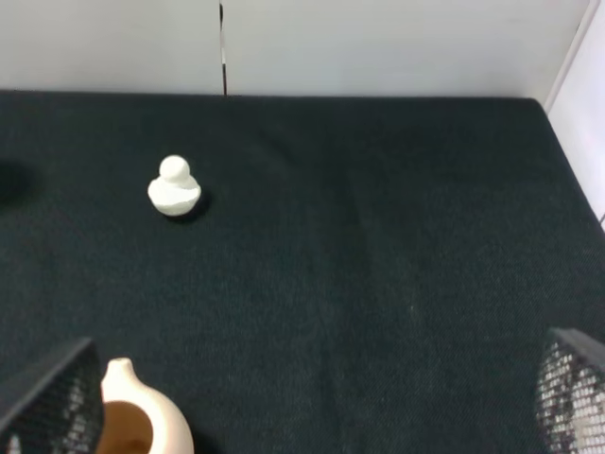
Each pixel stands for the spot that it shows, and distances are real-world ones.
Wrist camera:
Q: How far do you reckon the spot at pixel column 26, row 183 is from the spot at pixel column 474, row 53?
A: about 47.9 cm
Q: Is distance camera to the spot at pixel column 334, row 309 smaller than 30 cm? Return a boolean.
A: false
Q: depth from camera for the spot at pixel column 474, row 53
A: about 64.0 cm
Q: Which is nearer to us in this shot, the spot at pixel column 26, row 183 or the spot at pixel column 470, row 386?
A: the spot at pixel column 470, row 386
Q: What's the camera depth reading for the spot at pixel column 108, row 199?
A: about 52.9 cm
